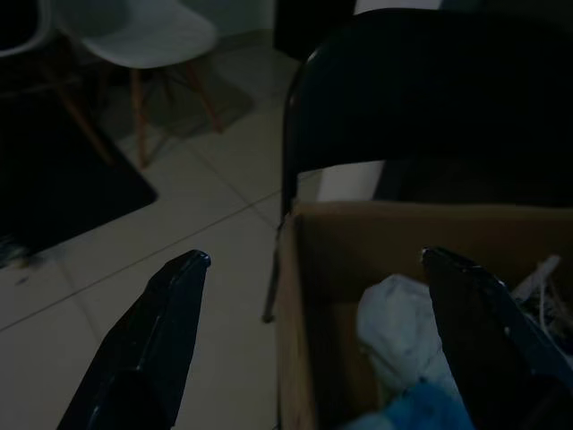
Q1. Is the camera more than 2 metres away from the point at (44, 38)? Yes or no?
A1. No.

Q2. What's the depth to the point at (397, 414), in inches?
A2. 13.8 inches or so.

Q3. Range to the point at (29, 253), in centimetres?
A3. Roughly 96.6 centimetres.

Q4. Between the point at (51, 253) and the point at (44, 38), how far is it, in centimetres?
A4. Close to 57.5 centimetres.

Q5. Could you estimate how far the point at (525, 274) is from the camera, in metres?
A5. About 0.490 metres from the camera.

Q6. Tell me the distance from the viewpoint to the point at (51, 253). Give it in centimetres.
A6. Somewhere near 100.9 centimetres.

